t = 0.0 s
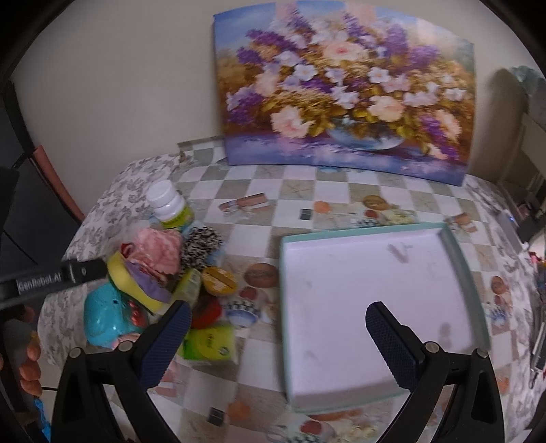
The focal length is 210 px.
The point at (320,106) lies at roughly 353 mm from the camera.
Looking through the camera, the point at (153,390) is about 203 mm away.
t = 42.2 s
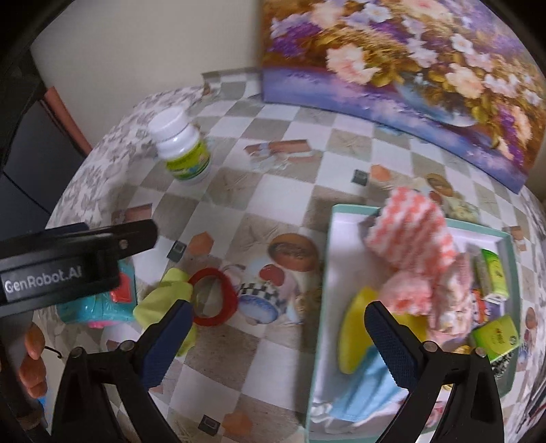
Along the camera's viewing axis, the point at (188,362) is 177 mm out.
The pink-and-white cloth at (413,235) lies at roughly 164 mm from the camera.
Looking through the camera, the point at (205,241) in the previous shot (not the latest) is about 298 mm away.
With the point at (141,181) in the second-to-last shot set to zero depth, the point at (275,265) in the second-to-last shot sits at -207 mm.
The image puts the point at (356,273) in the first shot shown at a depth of 281 mm.
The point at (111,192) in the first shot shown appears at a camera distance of 520 mm.
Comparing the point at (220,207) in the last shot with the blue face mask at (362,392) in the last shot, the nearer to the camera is the blue face mask at (362,392) in the last shot.
